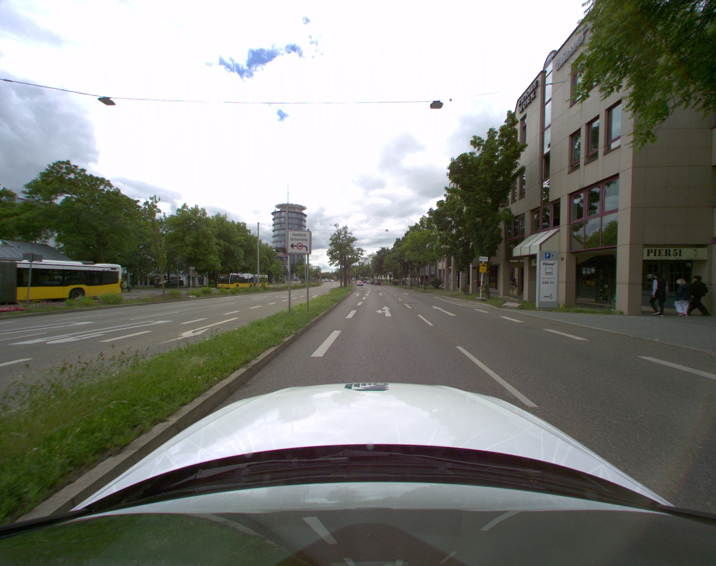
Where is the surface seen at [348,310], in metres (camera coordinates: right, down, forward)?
(-0.79, 1.58, 14.62)

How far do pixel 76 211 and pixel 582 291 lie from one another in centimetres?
4365

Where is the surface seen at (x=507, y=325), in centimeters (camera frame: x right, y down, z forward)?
(491, 147, 915)

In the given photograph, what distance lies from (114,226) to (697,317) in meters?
43.9

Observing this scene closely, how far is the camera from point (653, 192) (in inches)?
450

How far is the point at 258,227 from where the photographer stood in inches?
1695

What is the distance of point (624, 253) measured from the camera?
38.6ft

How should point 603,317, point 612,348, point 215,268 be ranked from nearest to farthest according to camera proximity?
point 612,348
point 603,317
point 215,268

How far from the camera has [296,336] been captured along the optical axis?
7465 mm

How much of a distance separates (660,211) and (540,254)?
4557mm

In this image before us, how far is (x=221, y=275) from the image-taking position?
49.5 metres

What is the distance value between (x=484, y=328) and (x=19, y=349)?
12118mm

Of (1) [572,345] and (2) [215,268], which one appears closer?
(1) [572,345]

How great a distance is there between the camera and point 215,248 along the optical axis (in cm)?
4952

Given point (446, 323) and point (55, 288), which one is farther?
point (55, 288)

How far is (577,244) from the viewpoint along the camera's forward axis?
15.8 metres

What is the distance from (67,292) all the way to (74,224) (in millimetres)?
9767

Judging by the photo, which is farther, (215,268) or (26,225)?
(215,268)

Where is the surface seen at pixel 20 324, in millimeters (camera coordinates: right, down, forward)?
(-13463, 1686, 10539)

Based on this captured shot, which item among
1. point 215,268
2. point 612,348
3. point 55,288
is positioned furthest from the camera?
point 215,268

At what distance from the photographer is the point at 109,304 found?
1769 cm

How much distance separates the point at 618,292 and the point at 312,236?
13928 millimetres

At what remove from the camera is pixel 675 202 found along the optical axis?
11421 mm
